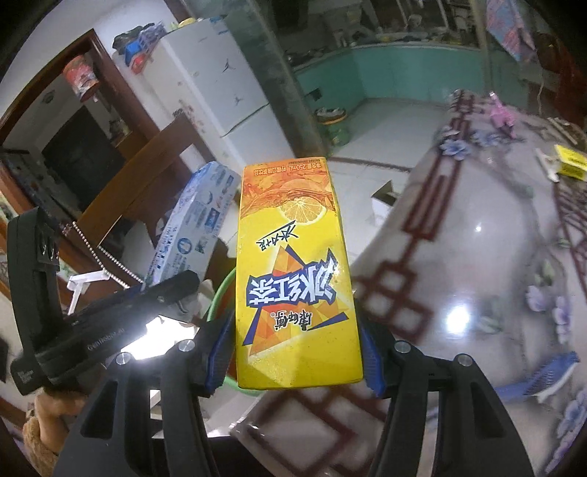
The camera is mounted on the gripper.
[request] Using depth, how far is the surface at (x=342, y=185) from the yellow lemon tea drink carton at (x=297, y=278)? Give it in centimetres.
[reply] Around 149 centimeters, point to point.
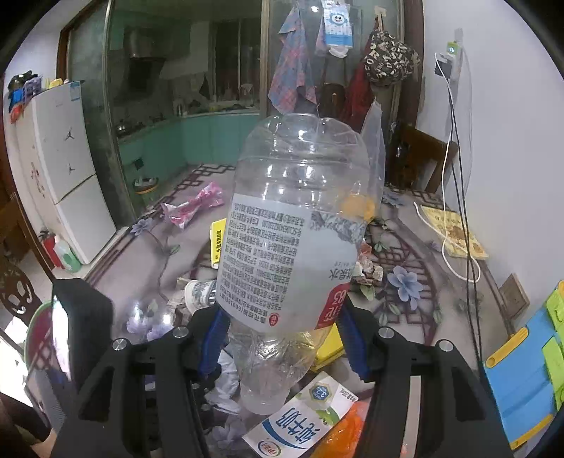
[request] Using depth, how far is the table at (x=416, y=226) from the surface at (x=420, y=224)? Give it in centimetres.
[reply] Around 2 centimeters, point to point.
